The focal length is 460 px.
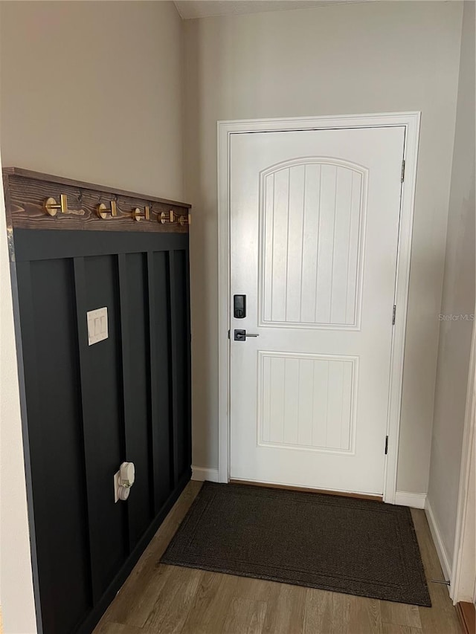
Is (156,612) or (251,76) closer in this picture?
(156,612)

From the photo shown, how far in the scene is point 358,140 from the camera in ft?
7.75

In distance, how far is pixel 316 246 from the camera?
248 centimetres

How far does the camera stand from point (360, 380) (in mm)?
2553

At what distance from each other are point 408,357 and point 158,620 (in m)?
1.70

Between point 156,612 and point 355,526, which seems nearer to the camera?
point 156,612

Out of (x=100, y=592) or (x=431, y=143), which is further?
(x=431, y=143)

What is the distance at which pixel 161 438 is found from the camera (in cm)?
237

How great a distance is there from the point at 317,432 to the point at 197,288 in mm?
1089

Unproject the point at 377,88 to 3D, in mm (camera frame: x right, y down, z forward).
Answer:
(701, -1147, 2307)

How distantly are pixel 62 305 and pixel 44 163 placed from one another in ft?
1.43

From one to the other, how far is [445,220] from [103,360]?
1.79 metres

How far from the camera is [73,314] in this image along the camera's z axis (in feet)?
5.03

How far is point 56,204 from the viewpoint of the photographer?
1.37m

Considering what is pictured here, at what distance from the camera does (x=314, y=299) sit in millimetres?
2529

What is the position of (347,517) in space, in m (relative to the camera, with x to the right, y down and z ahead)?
(0.59, 1.08, 2.46)

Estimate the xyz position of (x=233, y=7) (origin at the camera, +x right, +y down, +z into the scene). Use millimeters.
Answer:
(-25, -1581, 2340)

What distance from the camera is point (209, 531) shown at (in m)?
2.34

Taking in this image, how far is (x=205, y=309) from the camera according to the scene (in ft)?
8.80

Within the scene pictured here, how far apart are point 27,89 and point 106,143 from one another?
1.57 feet

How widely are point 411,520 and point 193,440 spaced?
4.26 ft
